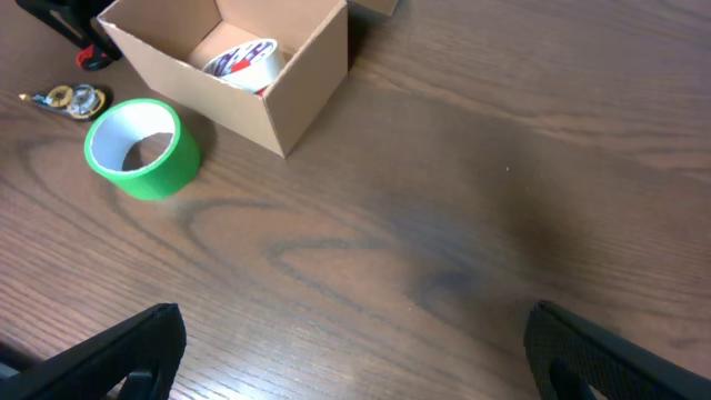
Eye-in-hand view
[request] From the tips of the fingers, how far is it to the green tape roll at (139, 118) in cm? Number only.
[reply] 36.8
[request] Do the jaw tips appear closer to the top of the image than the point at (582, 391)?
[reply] yes
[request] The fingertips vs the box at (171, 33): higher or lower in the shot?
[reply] lower
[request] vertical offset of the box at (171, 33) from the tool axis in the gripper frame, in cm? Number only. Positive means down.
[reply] -7.3
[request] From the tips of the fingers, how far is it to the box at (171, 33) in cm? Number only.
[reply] 42.6
